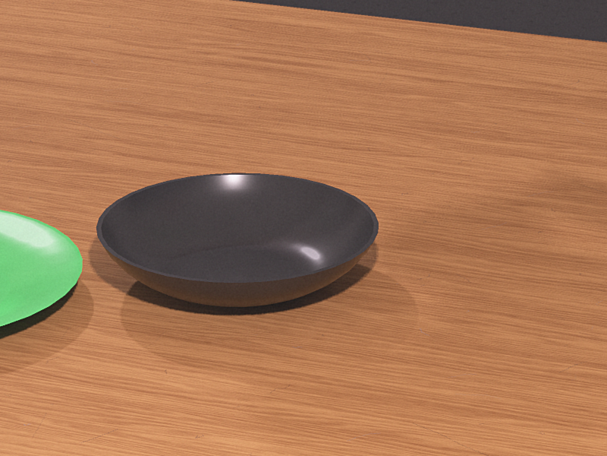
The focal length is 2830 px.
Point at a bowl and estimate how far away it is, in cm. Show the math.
Position in the image: (237, 237)
Endpoints: (99, 240), (373, 240)
Size in pixels = 373 - 99 = 274 px
Actual size ~ 16.3 cm
Distance from the camera = focal length * actual size / size in pixels = 2830 * 16.3 / 274 = 168.4 cm
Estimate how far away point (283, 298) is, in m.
1.651
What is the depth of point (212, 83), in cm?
203.5
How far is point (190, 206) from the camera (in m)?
1.768
